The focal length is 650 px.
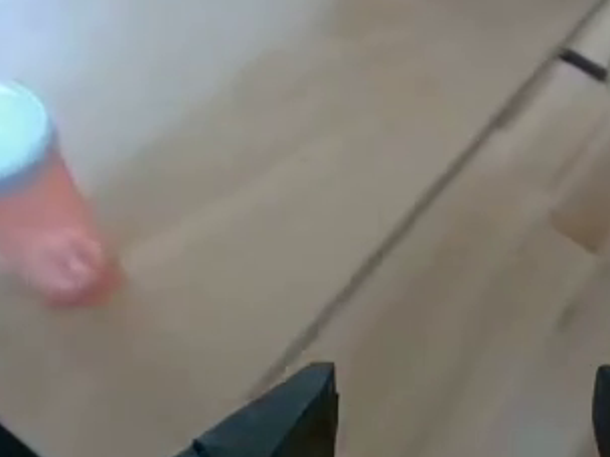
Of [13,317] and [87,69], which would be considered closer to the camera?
[13,317]

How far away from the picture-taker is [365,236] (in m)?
0.205

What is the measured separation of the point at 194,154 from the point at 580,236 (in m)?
0.254

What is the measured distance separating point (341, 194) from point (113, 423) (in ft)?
0.311

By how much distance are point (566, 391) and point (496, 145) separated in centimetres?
16.6

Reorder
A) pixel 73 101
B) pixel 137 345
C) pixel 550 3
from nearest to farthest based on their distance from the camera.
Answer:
pixel 137 345 → pixel 73 101 → pixel 550 3

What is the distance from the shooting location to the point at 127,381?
0.594 feet

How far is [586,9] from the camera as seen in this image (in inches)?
10.29

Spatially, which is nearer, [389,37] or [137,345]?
[137,345]

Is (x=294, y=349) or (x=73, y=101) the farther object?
(x=73, y=101)

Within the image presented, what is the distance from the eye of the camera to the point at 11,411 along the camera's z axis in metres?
0.177

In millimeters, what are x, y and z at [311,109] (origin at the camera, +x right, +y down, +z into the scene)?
(3, -41, 233)

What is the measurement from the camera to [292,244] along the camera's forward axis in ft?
0.670

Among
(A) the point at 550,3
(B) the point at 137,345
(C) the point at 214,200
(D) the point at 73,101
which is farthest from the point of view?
(A) the point at 550,3

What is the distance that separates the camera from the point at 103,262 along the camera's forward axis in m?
0.189

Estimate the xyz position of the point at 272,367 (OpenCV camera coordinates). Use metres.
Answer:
(-0.008, 0.039, 0.184)

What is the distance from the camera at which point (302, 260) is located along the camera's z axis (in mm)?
201

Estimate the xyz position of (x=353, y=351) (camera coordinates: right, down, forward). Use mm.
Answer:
(26, 65, 341)

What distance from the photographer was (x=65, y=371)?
0.183 metres

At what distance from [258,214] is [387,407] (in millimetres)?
158

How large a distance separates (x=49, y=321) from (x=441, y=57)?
6.31 inches

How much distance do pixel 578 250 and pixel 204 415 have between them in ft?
0.898

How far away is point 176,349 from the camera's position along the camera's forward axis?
186mm
